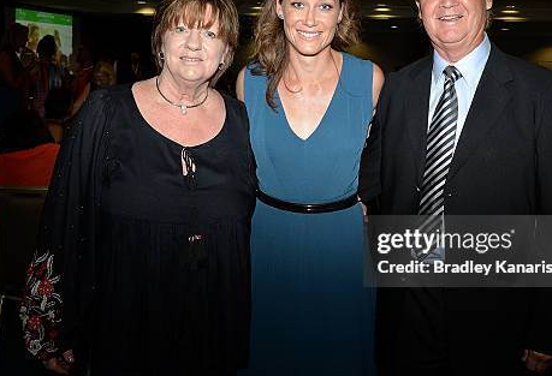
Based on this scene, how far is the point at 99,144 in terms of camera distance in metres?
1.84

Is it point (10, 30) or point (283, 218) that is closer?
point (283, 218)

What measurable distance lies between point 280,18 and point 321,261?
0.87 m

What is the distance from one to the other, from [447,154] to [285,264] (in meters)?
0.67

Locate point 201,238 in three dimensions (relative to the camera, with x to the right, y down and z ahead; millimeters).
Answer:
(-213, 144, 1866)

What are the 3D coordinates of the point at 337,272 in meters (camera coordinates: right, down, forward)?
(0.21, 0.28, 2.17)

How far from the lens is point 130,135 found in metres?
1.84

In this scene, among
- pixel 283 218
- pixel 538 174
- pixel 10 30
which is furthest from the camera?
pixel 10 30

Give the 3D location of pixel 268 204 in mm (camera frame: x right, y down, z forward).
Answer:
(-24, 56, 2163)

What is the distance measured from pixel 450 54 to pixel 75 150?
113 centimetres

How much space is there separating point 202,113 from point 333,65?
1.80 ft

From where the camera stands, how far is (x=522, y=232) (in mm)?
1841

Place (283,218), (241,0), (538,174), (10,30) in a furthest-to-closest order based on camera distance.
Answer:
1. (241,0)
2. (10,30)
3. (283,218)
4. (538,174)

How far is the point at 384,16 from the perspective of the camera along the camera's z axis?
58.3ft

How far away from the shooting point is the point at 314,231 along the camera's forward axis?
213 centimetres

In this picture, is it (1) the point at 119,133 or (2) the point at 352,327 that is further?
(2) the point at 352,327

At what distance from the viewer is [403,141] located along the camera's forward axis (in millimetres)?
1938

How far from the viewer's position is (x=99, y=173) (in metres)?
1.85

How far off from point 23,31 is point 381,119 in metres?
6.35

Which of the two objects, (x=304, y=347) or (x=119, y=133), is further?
(x=304, y=347)

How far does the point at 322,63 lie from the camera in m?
2.23

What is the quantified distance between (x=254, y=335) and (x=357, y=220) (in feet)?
1.74

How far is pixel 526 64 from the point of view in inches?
71.3
